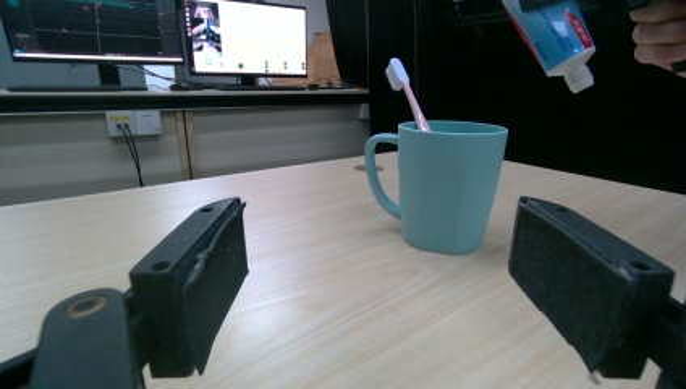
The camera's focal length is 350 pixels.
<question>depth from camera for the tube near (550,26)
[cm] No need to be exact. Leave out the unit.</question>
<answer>28</answer>
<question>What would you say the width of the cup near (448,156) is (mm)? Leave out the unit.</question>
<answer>109</answer>
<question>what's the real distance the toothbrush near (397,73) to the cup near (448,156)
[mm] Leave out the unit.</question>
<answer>117</answer>
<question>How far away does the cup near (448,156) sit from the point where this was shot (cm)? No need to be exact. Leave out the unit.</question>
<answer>26</answer>
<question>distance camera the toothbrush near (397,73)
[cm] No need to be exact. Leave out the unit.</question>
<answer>33</answer>
